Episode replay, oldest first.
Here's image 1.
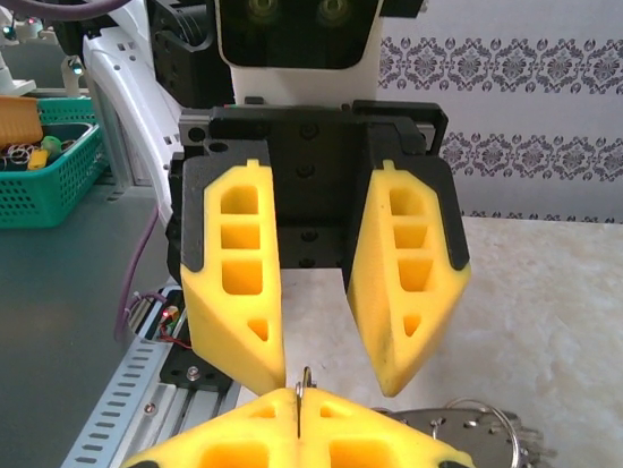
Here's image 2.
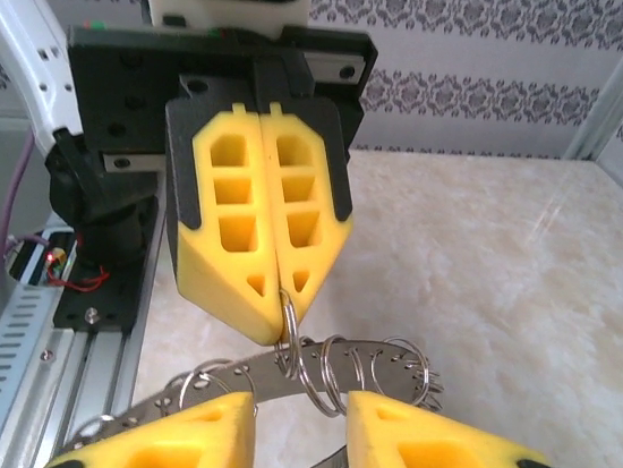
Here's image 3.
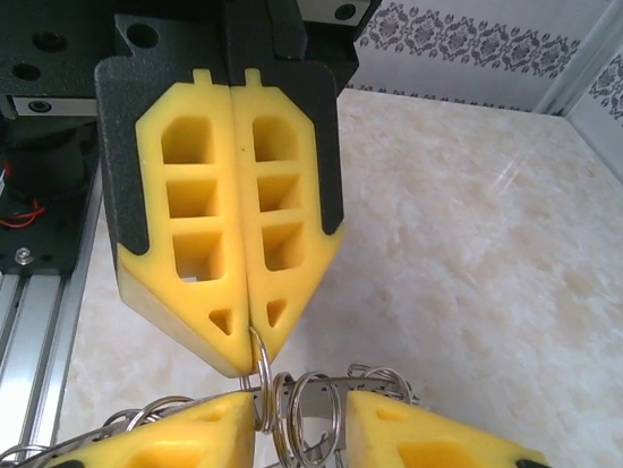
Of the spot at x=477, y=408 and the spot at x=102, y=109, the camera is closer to the spot at x=102, y=109.
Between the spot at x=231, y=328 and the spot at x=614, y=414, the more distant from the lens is the spot at x=614, y=414.
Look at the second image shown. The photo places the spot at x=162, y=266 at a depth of 468 mm.
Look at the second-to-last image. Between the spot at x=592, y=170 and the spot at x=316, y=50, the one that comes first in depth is the spot at x=316, y=50.
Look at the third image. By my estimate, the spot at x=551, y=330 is 443 mm from the camera.
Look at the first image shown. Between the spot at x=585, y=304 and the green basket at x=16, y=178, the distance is 730 mm.
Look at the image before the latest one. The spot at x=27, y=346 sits 376 mm from the camera.
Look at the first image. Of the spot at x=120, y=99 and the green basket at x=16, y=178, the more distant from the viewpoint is the green basket at x=16, y=178.
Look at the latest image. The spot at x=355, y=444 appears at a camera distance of 81 mm.
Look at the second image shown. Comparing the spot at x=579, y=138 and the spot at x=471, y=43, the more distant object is the spot at x=579, y=138.
